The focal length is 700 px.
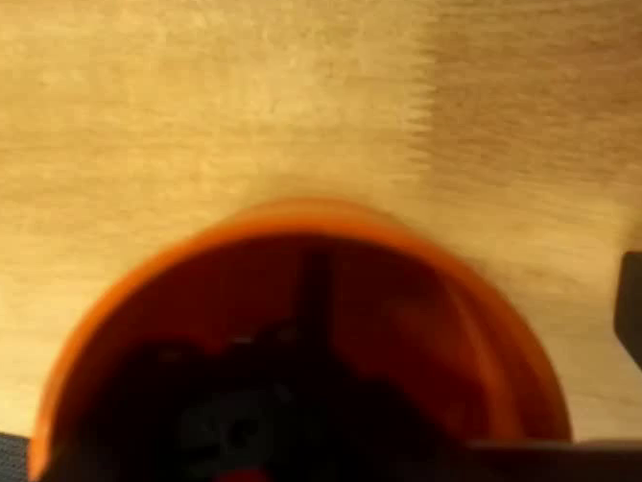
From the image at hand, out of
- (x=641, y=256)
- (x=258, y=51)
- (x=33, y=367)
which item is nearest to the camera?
(x=641, y=256)

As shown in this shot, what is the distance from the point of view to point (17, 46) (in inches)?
7.68

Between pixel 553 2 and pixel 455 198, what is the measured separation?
50 millimetres

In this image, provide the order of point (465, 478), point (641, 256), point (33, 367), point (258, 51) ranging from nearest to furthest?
point (465, 478), point (641, 256), point (258, 51), point (33, 367)

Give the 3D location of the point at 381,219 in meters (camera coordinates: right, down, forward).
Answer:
(0.015, -0.006, 0.177)

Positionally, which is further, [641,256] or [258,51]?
[258,51]

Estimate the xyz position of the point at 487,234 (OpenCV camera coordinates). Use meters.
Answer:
(0.041, -0.002, 0.173)

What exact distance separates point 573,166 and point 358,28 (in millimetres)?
60

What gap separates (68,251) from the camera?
0.693 feet

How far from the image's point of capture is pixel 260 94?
0.179m

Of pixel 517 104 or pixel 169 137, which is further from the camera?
pixel 169 137

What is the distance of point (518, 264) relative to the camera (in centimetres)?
17.2

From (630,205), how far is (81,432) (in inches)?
4.96

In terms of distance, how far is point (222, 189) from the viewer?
190 mm

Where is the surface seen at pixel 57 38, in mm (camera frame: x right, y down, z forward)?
(-71, -55, 191)

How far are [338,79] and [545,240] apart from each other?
6.4 cm

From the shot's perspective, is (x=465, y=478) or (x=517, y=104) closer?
(x=465, y=478)

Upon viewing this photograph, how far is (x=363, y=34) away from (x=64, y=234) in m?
0.107

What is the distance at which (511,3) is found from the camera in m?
0.154

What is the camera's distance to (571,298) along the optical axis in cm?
17.1

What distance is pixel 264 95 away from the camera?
179 millimetres

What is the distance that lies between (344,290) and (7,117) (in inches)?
4.31

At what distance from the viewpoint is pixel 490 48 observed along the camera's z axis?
0.159 metres
